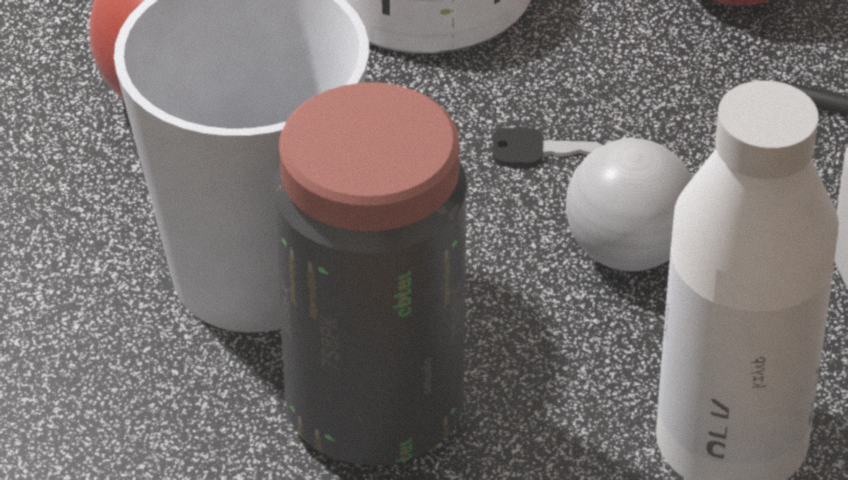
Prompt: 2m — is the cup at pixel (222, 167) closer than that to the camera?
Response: Yes.

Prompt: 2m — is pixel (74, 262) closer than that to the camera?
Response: Yes.

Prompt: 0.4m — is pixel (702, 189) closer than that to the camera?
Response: No.

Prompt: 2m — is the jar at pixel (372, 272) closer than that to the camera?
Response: Yes.

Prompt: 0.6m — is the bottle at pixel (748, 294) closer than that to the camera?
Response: No.

